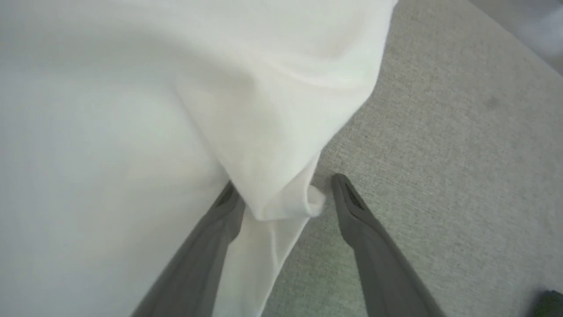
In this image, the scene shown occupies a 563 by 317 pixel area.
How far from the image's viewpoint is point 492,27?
119mm

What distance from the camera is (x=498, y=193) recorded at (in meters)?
0.110

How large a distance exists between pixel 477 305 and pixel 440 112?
100mm

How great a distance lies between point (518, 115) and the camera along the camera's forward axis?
0.384ft

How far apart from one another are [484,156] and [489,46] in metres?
0.064

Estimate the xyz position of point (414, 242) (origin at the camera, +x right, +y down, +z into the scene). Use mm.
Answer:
(63, 40, 102)

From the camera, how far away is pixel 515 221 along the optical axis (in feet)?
0.365

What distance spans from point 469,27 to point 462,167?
79mm

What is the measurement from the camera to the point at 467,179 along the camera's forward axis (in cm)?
10.7

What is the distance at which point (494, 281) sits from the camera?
10.7 centimetres

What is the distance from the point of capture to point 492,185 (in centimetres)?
10.9

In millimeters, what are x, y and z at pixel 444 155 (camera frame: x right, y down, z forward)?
(82, -1, 107)

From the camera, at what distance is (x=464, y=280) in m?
0.103

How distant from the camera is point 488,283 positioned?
106 mm

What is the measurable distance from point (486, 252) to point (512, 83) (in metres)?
0.096

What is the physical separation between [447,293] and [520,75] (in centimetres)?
13.1

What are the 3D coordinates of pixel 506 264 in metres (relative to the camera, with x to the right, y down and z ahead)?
(0.119, 0.057, 0.109)
